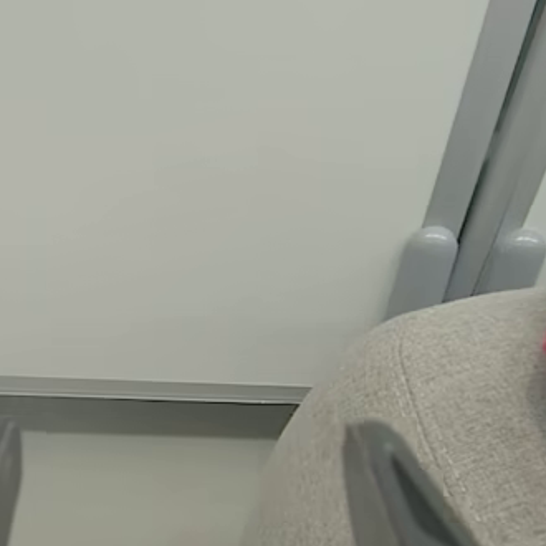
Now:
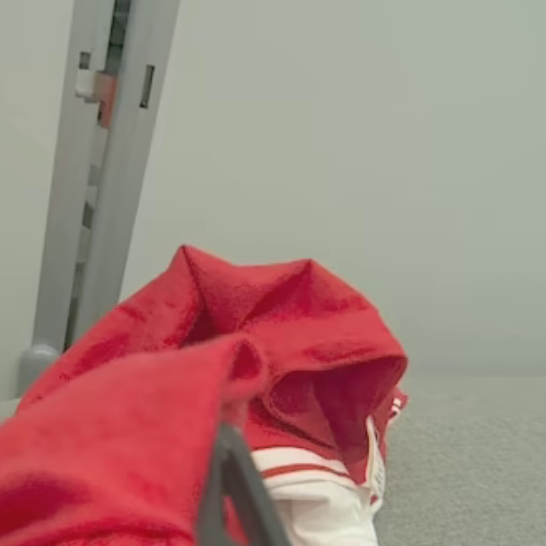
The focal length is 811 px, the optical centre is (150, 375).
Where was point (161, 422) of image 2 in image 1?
moved
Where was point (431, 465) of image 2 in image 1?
out of view
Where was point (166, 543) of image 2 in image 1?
moved
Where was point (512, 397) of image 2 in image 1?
out of view
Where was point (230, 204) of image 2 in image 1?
out of view
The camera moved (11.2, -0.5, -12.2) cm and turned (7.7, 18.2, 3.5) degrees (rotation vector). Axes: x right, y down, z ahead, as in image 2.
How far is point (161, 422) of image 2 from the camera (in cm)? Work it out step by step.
In image 1: it moved, so can't triangulate
Estimated depth ≈ 9.8 cm
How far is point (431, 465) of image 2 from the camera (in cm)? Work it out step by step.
In image 1: out of view, so can't triangulate
Estimated depth ≈ 46.1 cm
